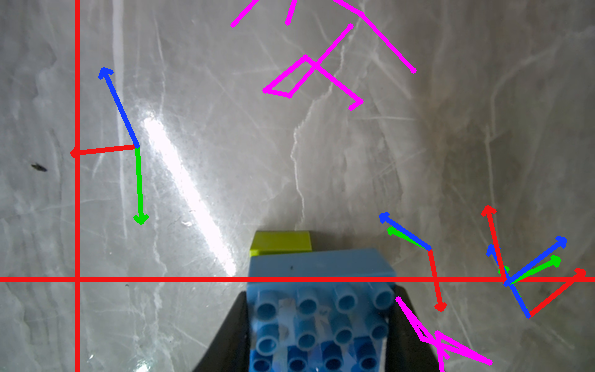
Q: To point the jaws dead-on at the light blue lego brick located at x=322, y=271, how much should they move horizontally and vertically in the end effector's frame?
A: Jog 1 cm to the right and 2 cm up.
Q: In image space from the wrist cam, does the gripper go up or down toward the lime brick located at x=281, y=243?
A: The gripper should go up.
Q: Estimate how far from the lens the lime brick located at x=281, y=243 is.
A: Estimated at 11 cm.
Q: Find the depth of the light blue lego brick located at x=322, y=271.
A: Somewhere near 9 cm.
